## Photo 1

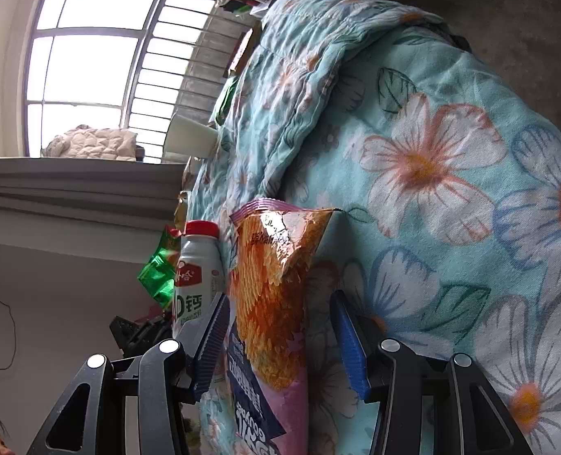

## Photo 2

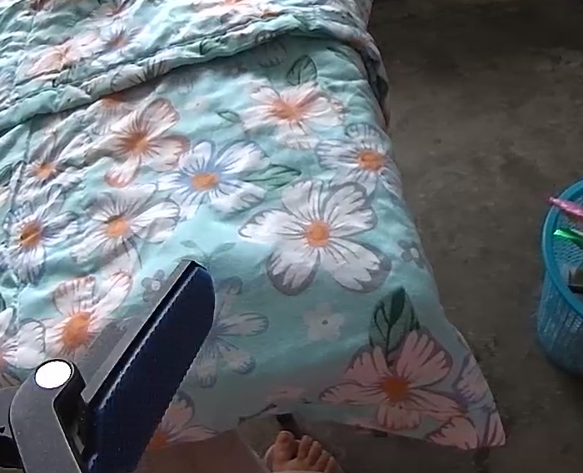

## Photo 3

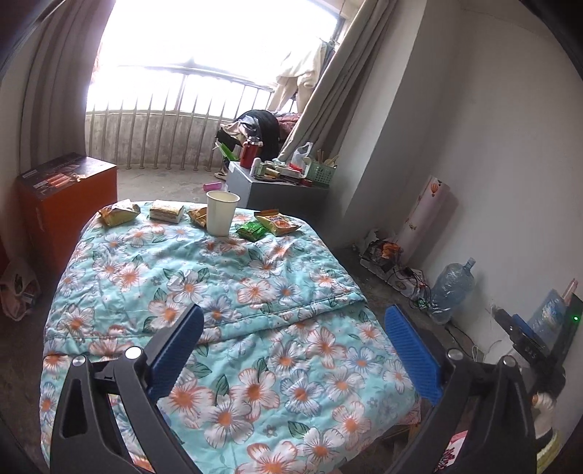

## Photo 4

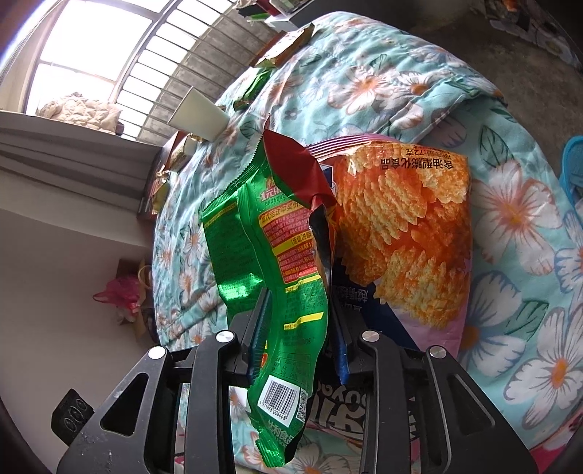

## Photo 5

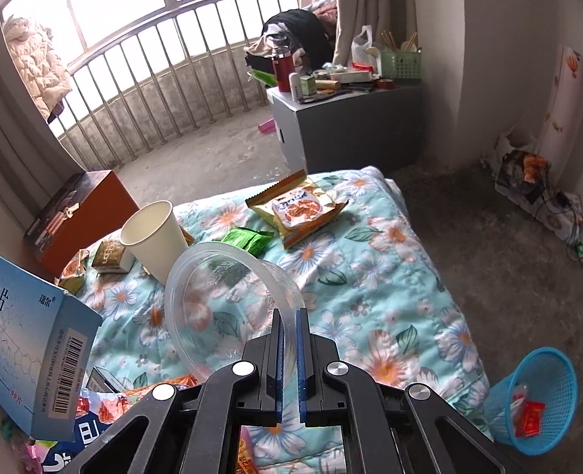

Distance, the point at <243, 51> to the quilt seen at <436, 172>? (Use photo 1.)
Approx. 332 mm.
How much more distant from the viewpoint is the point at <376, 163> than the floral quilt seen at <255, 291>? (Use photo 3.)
Approx. 958 mm.
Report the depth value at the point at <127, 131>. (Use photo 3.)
Approx. 1473 mm.
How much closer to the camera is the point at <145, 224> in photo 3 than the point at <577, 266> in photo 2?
164 mm.
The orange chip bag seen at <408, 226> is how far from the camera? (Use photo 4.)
Approx. 98 mm.
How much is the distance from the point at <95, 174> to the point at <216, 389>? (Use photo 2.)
Approx. 161 mm.
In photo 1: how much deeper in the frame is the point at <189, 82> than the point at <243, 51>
Approx. 1549 mm.
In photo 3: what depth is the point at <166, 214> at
Approx. 439 mm.
